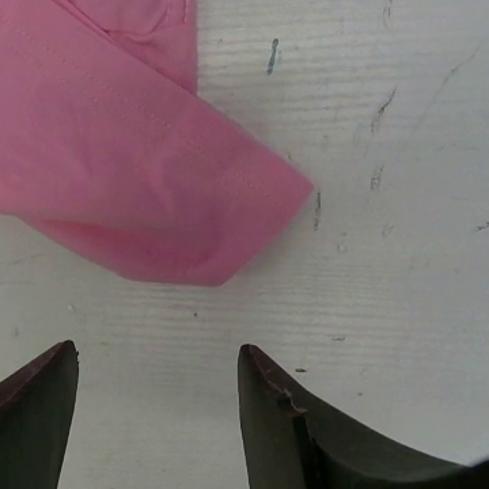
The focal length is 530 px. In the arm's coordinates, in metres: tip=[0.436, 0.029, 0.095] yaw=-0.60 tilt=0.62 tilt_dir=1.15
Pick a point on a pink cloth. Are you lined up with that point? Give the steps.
Pink cloth: at (22, 90)
Going straight down, the gripper lands at: (186, 288)
Gap right in the picture ~ -0.065 m
Gap up in the picture ~ 0.077 m
Picture right, in the arm's axes = (cos(yaw), sin(yaw)) = (cos(-0.60), sin(-0.60)) = (0.825, -0.565)
Picture up, in the arm's axes = (-sin(yaw), cos(yaw)) = (0.565, 0.825)
Move = gap right * picture right + gap up * picture up = -0.065 * (0.825, -0.565) + 0.077 * (0.565, 0.825) = (-0.010, 0.100) m
Goal = tip + move = (0.436, 0.029) + (-0.010, 0.100) = (0.426, 0.129) m
Length of the move = sqrt((-0.010)**2 + 0.100**2) = 0.100 m
Lined up (within 0.02 m)? 0.100 >= 0.02, so no
